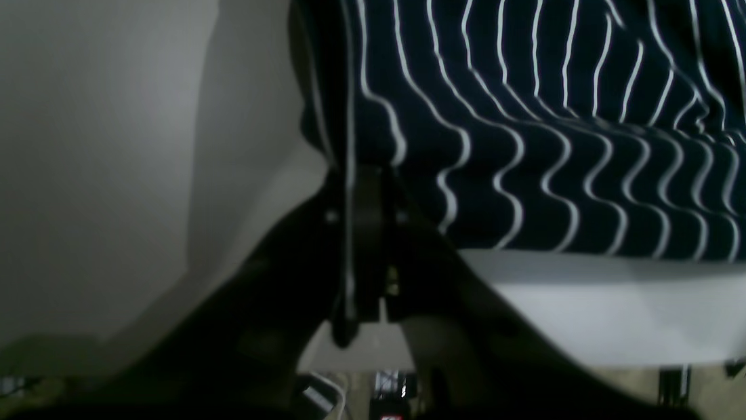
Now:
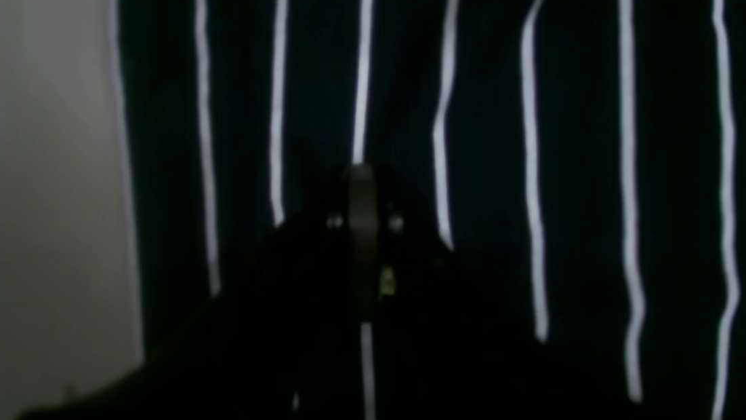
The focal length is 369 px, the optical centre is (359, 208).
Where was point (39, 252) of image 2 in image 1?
[110, 132]
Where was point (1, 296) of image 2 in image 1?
[60, 159]
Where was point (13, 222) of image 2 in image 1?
[94, 107]
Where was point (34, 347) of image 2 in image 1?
[78, 203]
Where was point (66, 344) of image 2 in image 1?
[110, 203]
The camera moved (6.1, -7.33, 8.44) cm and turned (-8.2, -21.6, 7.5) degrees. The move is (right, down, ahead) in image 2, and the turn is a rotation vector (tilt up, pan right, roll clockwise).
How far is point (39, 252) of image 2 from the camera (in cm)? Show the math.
Match in image 1: (110, 132)
Lens distortion: small
With the camera's turn undone = (110, 132) rotated by (8.2, 21.6, -7.5) degrees = (264, 112)
Disparity in x = 264 - 39 = 225 px
Pixels from centre = 264 - 359 = -95 px
Depth = (focal length · move right - pixels from centre · move ahead) / disparity = (369 · 6.1 - (-95) · 8.44) / 225 = (2250.9 - (-801.8)) / 225 = 3052.7 / 225 = 13.6 cm
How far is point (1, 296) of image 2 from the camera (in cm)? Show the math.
Match in image 1: (60, 159)
Lens distortion: too large to triangulate
Estimated depth ≈ 14.0 cm
